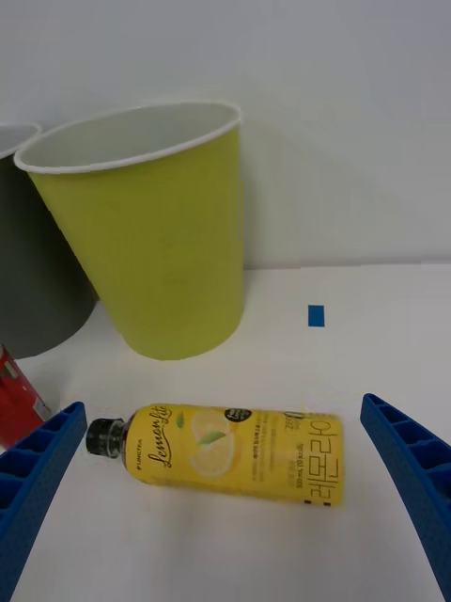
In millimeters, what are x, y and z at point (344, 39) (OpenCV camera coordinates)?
(115, -250, 349)

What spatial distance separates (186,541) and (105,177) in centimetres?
27.4

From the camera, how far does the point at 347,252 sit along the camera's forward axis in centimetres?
50.7

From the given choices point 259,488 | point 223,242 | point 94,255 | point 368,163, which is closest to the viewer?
point 259,488

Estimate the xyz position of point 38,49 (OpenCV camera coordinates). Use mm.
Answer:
(-195, -266, 385)

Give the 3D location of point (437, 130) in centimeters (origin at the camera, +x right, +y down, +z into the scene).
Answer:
(23.0, -18.5, 39.3)

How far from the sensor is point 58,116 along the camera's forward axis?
430 millimetres

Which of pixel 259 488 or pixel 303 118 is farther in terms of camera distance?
pixel 303 118

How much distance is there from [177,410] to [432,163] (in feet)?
1.274

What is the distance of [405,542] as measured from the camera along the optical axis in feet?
0.834

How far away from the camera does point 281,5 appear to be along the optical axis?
1.104ft

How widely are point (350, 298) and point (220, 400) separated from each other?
0.694 ft

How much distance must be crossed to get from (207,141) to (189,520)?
0.290m

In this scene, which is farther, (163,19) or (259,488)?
(163,19)

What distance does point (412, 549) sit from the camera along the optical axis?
25.0 centimetres

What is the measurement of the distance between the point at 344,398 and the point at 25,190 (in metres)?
0.370

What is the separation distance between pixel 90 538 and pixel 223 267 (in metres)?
0.255

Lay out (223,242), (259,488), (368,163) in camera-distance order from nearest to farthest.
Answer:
(259,488) < (223,242) < (368,163)

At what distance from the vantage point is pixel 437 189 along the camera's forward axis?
1.427 feet

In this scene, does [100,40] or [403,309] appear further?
[403,309]

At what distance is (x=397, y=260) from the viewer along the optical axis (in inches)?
19.90

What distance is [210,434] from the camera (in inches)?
10.60

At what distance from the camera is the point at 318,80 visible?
0.374m
